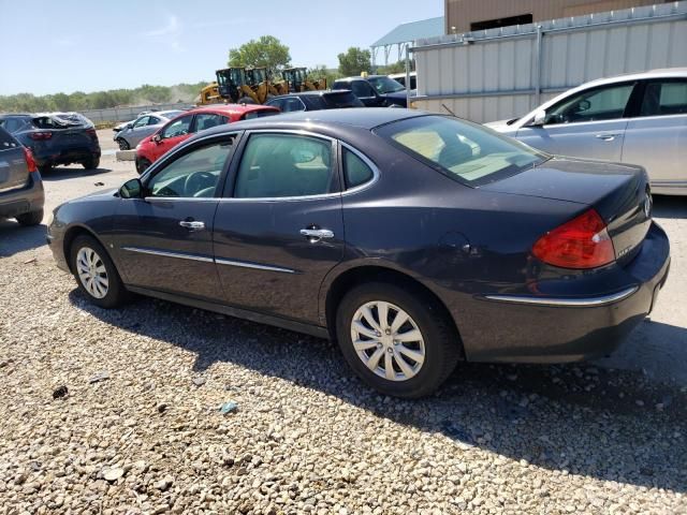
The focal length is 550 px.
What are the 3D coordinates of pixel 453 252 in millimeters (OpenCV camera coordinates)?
(537, -24, 2672)

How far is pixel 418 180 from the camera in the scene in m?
2.89

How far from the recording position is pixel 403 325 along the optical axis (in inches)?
116

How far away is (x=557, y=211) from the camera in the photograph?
254 centimetres

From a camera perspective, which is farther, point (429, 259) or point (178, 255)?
point (178, 255)

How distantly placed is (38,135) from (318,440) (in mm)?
13860

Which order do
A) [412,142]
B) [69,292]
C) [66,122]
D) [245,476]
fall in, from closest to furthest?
[245,476]
[412,142]
[69,292]
[66,122]

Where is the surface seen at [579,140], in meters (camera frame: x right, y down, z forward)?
(2.74, -1.37, 6.37)

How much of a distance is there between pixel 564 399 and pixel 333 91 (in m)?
13.4

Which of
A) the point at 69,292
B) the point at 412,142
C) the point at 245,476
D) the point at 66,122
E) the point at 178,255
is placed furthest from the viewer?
the point at 66,122

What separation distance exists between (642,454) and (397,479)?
1.14m

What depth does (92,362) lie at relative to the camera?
153 inches

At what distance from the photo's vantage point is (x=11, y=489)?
106 inches

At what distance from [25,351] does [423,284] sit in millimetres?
3158

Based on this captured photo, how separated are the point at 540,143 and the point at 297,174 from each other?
4287mm

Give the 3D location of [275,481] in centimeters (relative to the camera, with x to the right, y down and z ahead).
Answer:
(-32, 106, 259)

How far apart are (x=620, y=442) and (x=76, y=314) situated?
166 inches

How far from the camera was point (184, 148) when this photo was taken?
13.2 ft

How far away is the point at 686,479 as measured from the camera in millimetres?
2365

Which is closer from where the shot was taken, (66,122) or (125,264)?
(125,264)

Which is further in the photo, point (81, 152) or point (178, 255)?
point (81, 152)

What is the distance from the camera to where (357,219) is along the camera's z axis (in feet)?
9.68

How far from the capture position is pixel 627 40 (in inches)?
346
